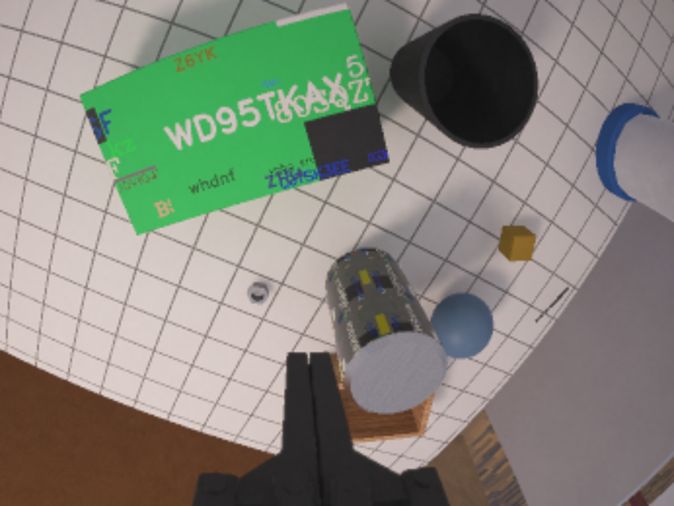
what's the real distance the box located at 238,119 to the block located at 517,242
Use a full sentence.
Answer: The real-world distance between the box located at 238,119 and the block located at 517,242 is approximately 242 millimeters.
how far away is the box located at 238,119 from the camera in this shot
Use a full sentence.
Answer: The distance from the camera to the box located at 238,119 is 213 millimeters.
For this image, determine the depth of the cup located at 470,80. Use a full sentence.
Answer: The cup located at 470,80 has a depth from the camera of 266 millimeters.
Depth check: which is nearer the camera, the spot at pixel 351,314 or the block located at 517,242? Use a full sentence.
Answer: Depth-wise, of the spot at pixel 351,314 and the block located at 517,242, the nearer is the spot at pixel 351,314.
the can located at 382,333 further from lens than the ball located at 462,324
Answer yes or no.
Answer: No.
